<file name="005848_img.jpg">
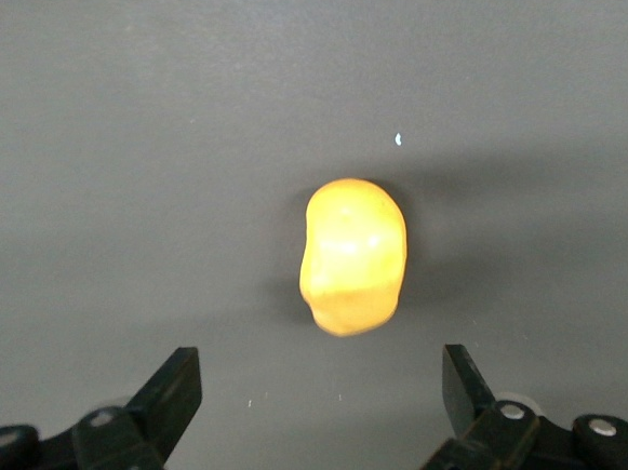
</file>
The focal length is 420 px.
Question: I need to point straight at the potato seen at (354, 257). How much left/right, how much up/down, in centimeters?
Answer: 1.3 cm to the right / 3.4 cm up.

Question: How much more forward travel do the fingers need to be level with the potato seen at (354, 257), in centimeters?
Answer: 6.5 cm.

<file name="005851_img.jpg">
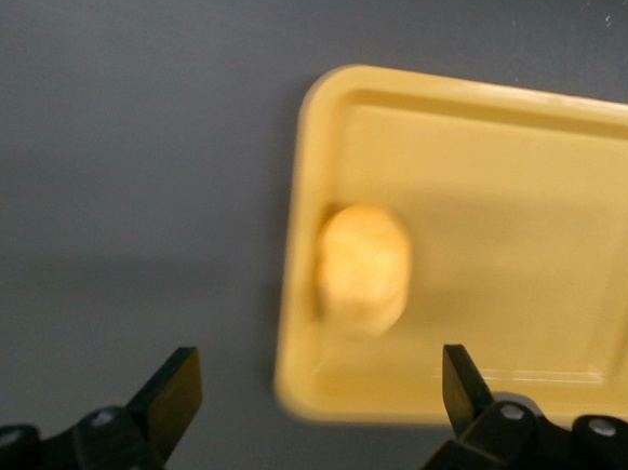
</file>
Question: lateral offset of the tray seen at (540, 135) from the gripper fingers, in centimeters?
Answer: 15.6 cm to the right.

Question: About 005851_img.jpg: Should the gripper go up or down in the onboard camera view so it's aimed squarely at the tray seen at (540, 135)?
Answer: Up.

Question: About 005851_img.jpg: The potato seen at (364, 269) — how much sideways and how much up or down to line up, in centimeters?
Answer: 2.0 cm to the right / 1.7 cm up.

